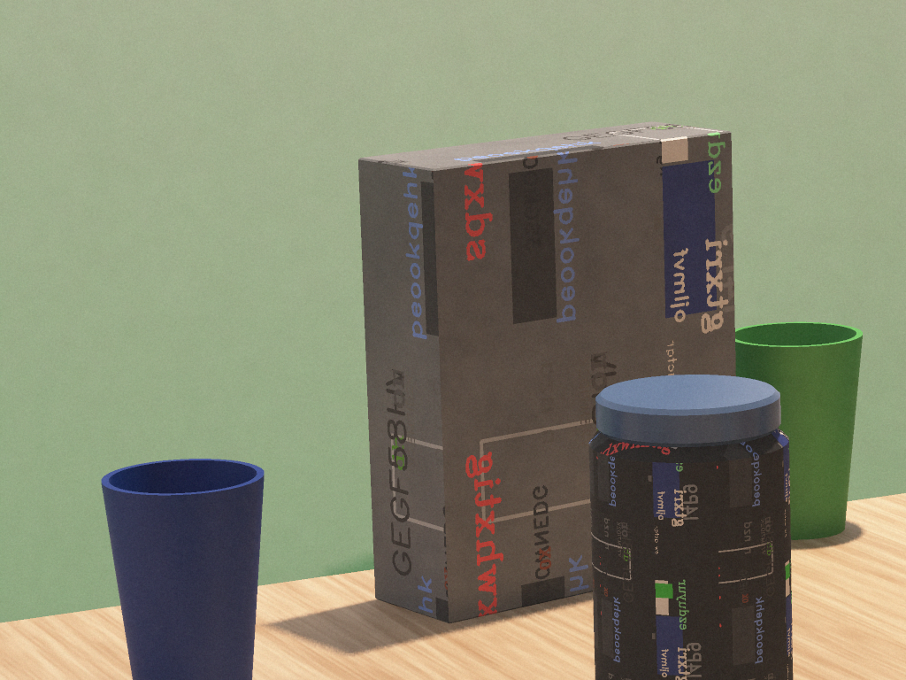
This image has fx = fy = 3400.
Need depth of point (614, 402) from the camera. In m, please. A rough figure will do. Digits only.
1.3

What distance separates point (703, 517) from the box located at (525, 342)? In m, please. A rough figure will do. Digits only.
0.2

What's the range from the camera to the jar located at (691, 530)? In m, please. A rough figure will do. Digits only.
1.3

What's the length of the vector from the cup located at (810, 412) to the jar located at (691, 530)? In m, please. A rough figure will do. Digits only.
0.3

